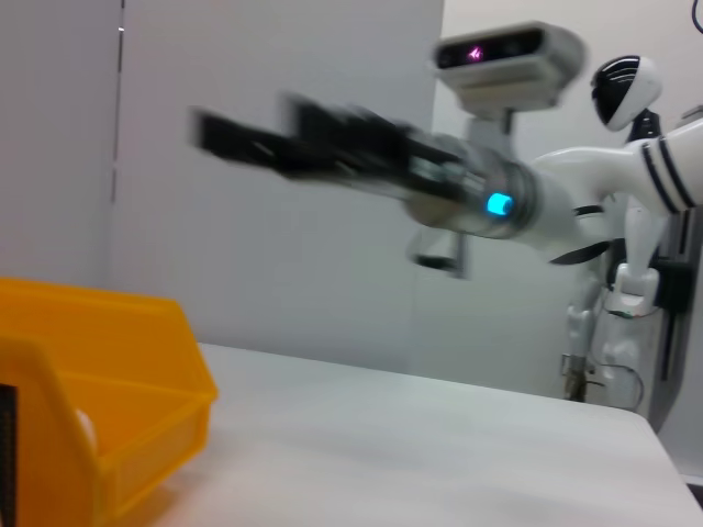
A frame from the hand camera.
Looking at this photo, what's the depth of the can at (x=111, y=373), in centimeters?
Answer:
Around 45.9 cm
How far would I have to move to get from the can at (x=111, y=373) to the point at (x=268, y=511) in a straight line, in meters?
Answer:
Around 0.141 m
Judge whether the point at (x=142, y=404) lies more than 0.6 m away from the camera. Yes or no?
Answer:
No
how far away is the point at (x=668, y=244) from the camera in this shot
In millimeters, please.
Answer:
Around 1879 mm
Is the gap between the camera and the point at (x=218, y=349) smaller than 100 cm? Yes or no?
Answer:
Yes
